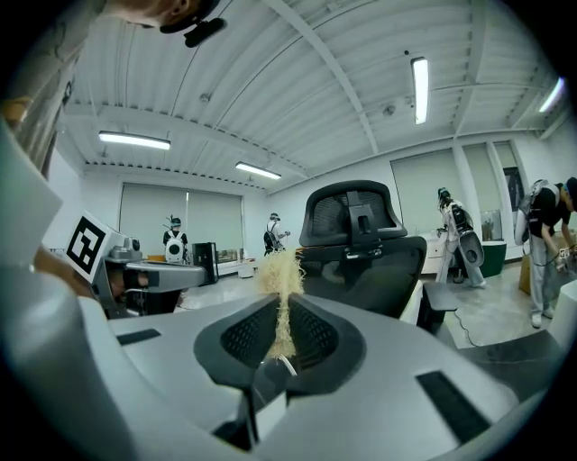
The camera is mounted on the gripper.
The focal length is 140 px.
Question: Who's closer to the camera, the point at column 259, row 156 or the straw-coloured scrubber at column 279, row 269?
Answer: straw-coloured scrubber at column 279, row 269

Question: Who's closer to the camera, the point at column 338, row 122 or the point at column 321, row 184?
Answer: point at column 338, row 122

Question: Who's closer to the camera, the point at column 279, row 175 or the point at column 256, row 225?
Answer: point at column 279, row 175

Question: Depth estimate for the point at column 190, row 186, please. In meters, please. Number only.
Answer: 3.20

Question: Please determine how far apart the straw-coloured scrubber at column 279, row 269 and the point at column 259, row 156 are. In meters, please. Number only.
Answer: 2.93

